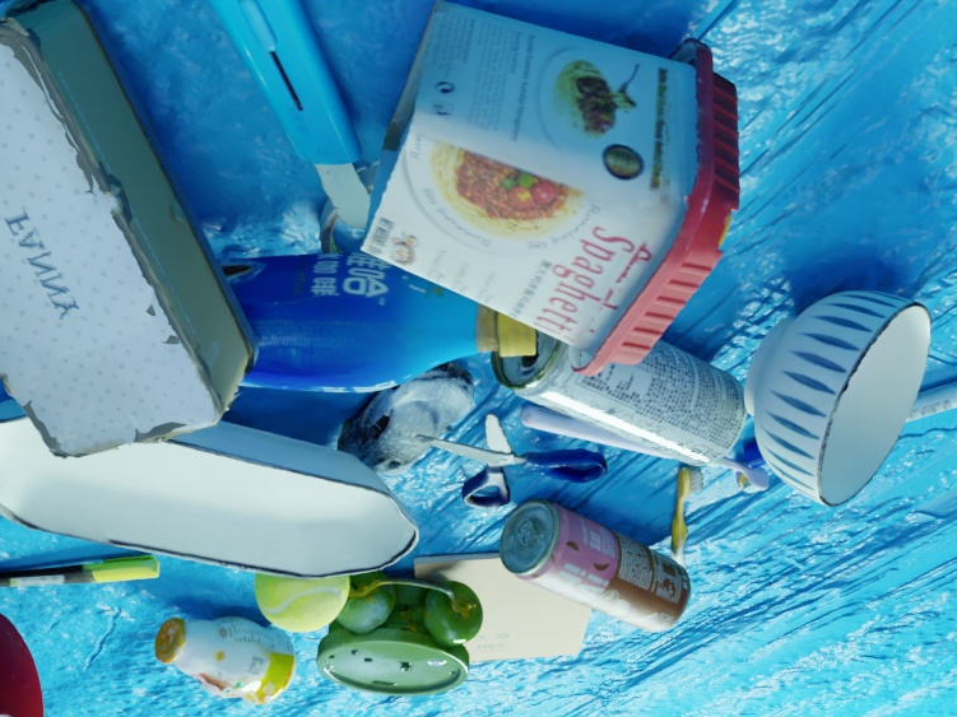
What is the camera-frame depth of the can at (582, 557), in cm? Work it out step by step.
Opposite edges: (504, 526), (686, 603)
True span across the view: about 14.0 cm
Span in pixels = sqrt((686 - 504)^2 + (603 - 526)^2) = 198 px
Focal length: about 1170 px
Distance = focal length * true span / span in pixels = 1170 * 14.0 / 198 = 82.7 cm
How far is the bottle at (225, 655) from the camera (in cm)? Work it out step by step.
Opposite edges: (154, 641), (293, 670)
True span across the view: about 10.9 cm
Span in pixels = sqrt((293 - 154)^2 + (670 - 641)^2) = 142 px
Distance = focal length * true span / span in pixels = 1170 * 10.9 / 142 = 89.8 cm
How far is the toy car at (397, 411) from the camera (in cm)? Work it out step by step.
Opposite edges: (362, 461), (460, 365)
True span across the view: about 7.9 cm
Span in pixels = sqrt((460 - 362)^2 + (461 - 365)^2) = 137 px
Distance = focal length * true span / span in pixels = 1170 * 7.9 / 137 = 67.5 cm
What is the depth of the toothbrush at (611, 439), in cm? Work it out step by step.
Opposite edges: (521, 409), (769, 483)
True span across the view: about 16.4 cm
Span in pixels = sqrt((769 - 521)^2 + (483 - 409)^2) = 259 px
Distance = focal length * true span / span in pixels = 1170 * 16.4 / 259 = 74.1 cm
